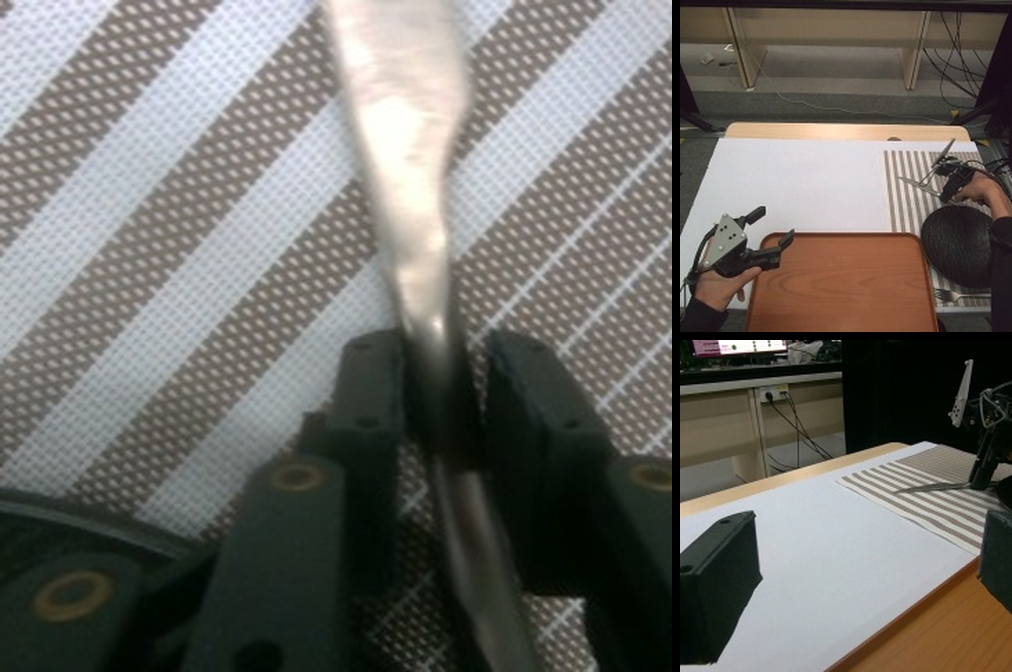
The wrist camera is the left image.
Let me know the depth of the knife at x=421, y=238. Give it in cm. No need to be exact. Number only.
8
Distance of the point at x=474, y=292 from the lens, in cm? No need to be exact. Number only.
10
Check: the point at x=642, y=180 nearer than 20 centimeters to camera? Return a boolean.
true
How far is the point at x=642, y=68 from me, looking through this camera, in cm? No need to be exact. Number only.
10
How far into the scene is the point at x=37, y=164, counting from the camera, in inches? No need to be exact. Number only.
4
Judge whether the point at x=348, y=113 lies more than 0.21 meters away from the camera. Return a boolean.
false
